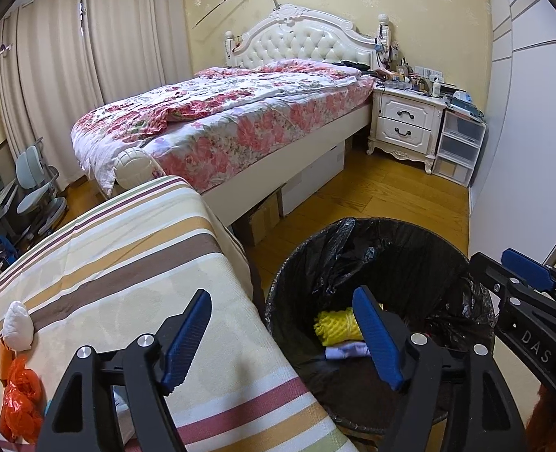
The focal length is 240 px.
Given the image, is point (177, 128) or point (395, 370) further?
point (177, 128)

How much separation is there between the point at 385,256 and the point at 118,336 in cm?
32.4

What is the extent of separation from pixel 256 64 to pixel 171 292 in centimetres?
269.4

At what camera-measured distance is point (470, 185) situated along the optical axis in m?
1.286

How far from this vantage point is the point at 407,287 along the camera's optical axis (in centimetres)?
29.8

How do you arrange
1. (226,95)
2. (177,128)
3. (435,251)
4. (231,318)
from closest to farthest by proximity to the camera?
(231,318), (435,251), (177,128), (226,95)

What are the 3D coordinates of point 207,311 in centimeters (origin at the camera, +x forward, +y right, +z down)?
(11.1, -3.6, 4.4)

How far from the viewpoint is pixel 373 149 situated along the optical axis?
165.1 centimetres

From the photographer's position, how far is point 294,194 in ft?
3.889

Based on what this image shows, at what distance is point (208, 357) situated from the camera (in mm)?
127

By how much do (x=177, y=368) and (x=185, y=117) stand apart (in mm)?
667

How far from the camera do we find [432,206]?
118.8 centimetres

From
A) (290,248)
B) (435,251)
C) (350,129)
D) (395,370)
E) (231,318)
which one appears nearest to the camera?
(395,370)

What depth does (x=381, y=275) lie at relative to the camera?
1.018 feet

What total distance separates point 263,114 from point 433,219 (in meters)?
1.046

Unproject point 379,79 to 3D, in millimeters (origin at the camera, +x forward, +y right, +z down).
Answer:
(1410, 760, -1119)

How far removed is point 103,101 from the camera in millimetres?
1782

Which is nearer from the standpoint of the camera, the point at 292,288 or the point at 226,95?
the point at 292,288

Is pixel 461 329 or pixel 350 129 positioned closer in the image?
pixel 461 329

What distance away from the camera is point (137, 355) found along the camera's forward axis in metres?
0.061

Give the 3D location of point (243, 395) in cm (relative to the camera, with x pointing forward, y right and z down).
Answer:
(10.9, -2.0, 9.7)

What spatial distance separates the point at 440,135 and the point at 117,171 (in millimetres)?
1786

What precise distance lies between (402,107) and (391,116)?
0.385 ft
